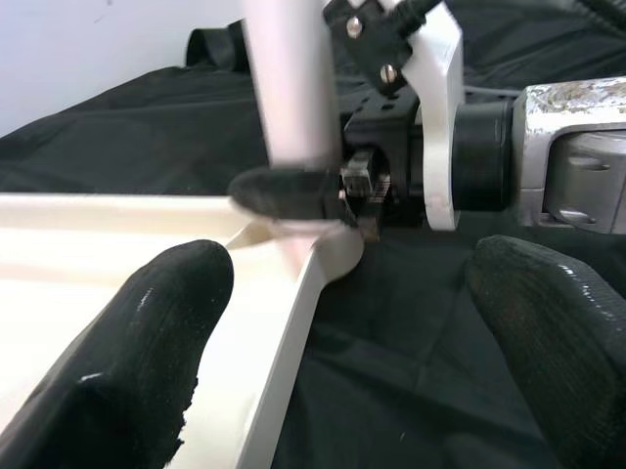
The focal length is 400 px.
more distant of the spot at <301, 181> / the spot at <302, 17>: the spot at <301, 181>
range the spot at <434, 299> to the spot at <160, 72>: 58.7 centimeters
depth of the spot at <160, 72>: 63.0 centimeters
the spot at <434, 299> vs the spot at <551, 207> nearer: the spot at <551, 207>
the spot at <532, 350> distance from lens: 7.4 centimeters
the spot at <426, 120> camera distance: 14.7 centimeters
